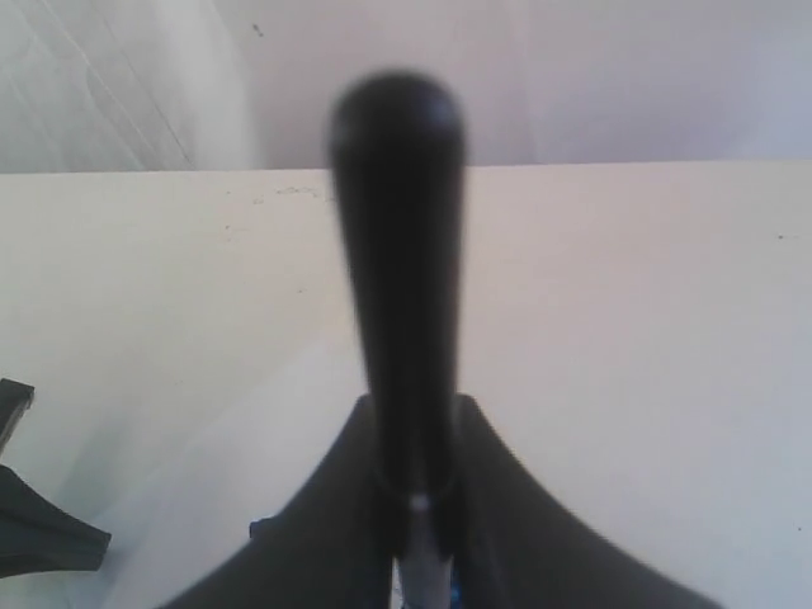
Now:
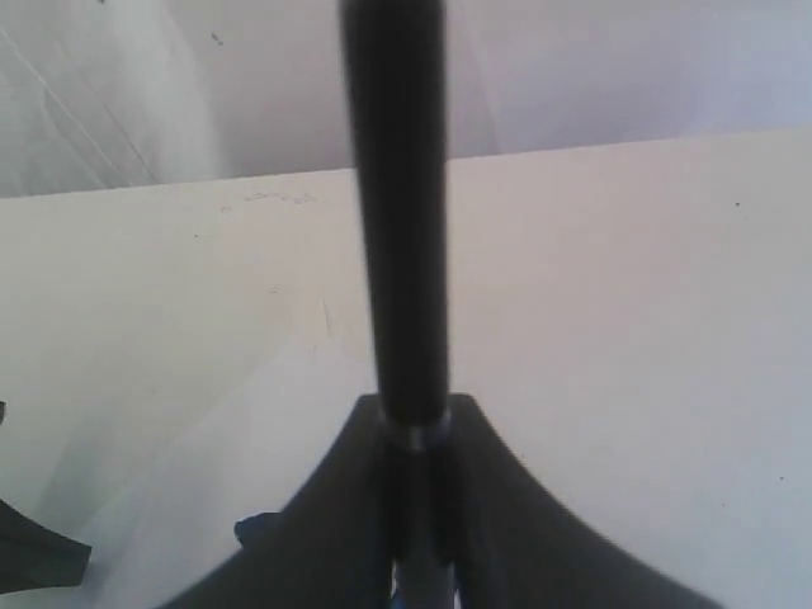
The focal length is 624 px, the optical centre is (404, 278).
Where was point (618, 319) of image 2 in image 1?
[643, 349]
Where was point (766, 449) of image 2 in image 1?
[785, 499]
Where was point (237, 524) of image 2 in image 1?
[252, 524]
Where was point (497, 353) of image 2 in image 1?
[518, 374]
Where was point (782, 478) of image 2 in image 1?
[797, 531]
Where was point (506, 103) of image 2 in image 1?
[545, 110]
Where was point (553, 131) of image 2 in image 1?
[592, 141]
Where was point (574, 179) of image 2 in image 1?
[609, 197]
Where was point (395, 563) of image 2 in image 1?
moved
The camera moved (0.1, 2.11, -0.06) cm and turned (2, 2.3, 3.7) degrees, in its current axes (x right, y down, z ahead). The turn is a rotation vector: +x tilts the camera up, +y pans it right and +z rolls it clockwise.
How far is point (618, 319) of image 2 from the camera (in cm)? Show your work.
Same point in image 1: (643, 349)
Lens distortion: small
Corrected for the turn = (643, 349) rotated by (-2, -2.3, -3.7) degrees = (620, 355)
Shift in y = 355 − 319 = 36 px
Pixels from centre = 355 − 278 = 77 px
Depth = (focal length × move down − pixels from centre × move ahead) / shift = (624 × 2.11 − 77 × (-0.06)) / 36 = (1316.64 − (-4.62)) / 36 = 1321.26 / 36 = 36.7 cm
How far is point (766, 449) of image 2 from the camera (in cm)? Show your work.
Same point in image 1: (785, 499)
Lens distortion: small
Corrected for the turn = (785, 499) rotated by (-2, -2.3, -3.7) degrees = (770, 494)
Shift in y = 494 − 449 = 45 px
Pixels from centre = 494 − 278 = 216 px
Depth = (focal length × move down − pixels from centre × move ahead) / shift = (624 × 2.11 − 216 × (-0.06)) / 45 = (1316.64 − (-12.96)) / 45 = 1329.6 / 45 = 29.5 cm
